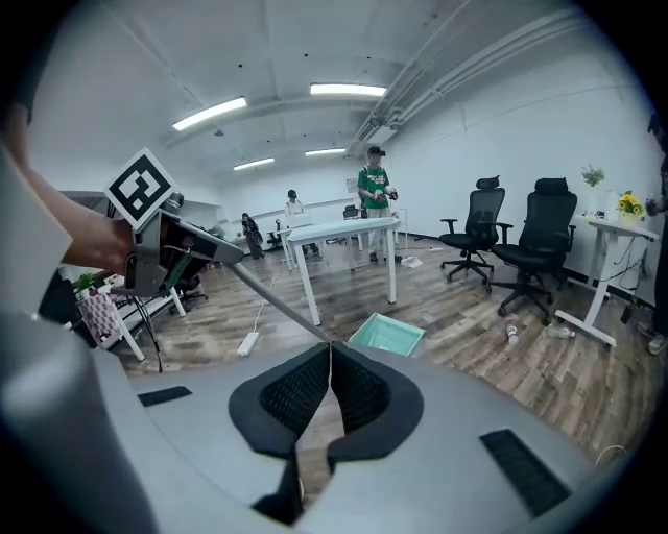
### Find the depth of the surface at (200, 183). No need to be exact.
3.5 metres

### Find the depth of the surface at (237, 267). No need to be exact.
0.2 metres

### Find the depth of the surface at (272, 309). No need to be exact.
1.6 metres

